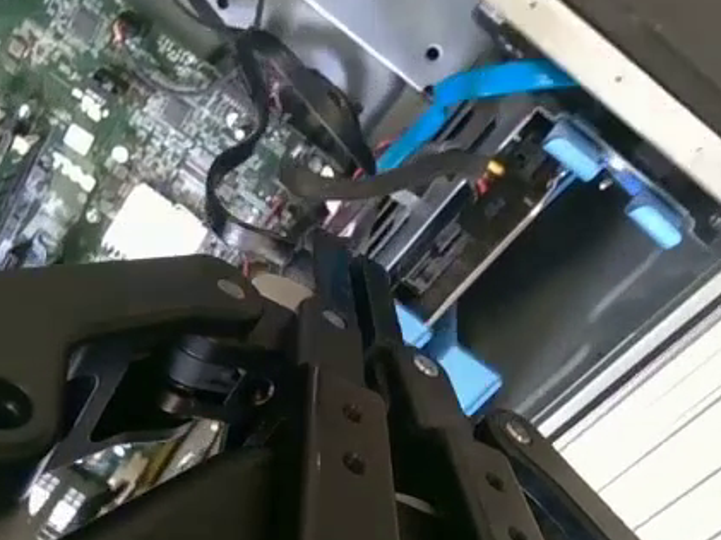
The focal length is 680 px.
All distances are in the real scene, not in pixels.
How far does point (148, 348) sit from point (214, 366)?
0.013m

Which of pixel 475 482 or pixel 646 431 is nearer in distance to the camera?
pixel 475 482

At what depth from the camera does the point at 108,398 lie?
96 mm

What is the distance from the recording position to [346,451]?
0.278 ft

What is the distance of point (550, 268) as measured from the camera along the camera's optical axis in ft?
0.951

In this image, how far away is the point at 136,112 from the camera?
13.39 inches

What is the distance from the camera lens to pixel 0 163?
0.335 metres

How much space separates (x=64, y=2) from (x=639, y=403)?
1.242ft

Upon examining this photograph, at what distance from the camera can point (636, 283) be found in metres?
0.228

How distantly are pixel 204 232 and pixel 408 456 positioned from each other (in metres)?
0.271

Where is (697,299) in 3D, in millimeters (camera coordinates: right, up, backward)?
(94, -8, -195)

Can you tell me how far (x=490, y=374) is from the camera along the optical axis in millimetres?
223

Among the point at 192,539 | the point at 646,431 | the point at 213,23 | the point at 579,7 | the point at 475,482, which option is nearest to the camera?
the point at 192,539

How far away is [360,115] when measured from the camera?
339 mm

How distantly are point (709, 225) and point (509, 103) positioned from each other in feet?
0.214

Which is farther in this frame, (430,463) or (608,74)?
(608,74)

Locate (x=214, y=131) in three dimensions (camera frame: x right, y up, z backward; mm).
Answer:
(-73, 69, -339)

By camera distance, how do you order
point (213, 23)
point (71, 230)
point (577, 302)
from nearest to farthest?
1. point (577, 302)
2. point (213, 23)
3. point (71, 230)

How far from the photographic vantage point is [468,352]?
0.224m

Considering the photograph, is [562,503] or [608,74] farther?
[608,74]

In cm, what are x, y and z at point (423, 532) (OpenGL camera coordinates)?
(0.8, -3.4, -8.8)

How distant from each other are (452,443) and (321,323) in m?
0.031

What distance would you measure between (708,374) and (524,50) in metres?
0.279
